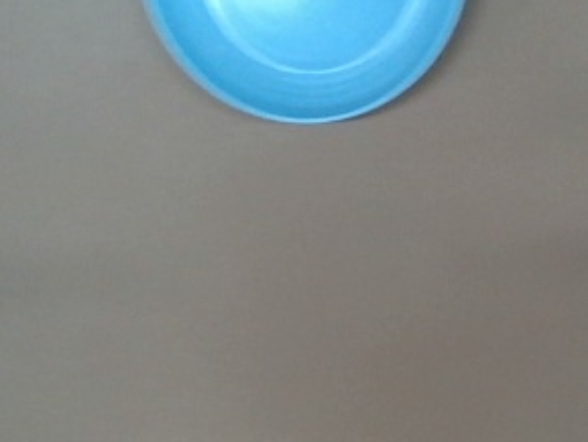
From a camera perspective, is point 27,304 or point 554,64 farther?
point 27,304

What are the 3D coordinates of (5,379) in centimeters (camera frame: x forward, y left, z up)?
(62.3, 21.4, -12.0)

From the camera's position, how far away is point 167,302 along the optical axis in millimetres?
585

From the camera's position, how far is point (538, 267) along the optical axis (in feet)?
1.733

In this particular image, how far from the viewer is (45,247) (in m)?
0.591

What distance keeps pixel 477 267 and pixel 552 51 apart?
0.500 feet

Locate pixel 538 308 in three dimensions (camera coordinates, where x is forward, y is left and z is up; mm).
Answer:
(535, -172, -61)

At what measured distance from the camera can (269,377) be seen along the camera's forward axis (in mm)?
584

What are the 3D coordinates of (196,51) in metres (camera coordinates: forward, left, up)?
(0.519, 0.059, 0.106)

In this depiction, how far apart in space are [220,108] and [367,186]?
11.0 cm

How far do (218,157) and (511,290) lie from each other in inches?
8.72

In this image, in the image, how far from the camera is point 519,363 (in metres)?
0.547

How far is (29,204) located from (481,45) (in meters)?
0.331

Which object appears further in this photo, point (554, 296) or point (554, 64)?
point (554, 296)

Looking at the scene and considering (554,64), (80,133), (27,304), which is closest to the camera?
(554,64)

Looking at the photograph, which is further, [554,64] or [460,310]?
[460,310]

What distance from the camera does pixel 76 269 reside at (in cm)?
59.1

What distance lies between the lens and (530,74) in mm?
500

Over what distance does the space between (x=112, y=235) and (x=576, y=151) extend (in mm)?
326

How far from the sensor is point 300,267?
1.837 ft

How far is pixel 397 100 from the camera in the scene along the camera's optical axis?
0.521 m

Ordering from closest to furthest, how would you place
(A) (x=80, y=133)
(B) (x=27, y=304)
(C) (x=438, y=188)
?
(C) (x=438, y=188)
(A) (x=80, y=133)
(B) (x=27, y=304)

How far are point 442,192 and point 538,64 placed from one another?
104 mm
